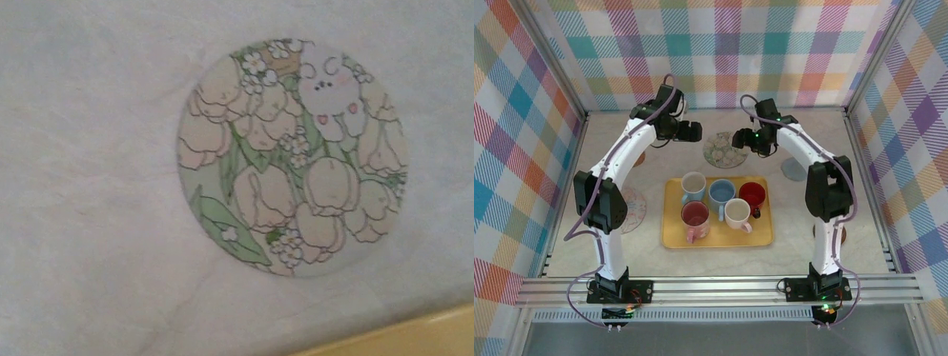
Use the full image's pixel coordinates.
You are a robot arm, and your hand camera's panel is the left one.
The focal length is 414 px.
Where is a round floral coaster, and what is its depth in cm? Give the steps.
Pixel: (293, 158)
Opposite edges: (241, 48), (340, 262)
Apparent size = sqrt((340 - 241)^2 + (262 - 48)^2) = 236 px
True size ≈ 17.5 cm
Distance = focal length * true size / apparent size = 414 * 17.5 / 236 = 30.7 cm
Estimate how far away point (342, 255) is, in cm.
30.5
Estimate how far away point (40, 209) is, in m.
0.273
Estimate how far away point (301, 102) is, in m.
0.311
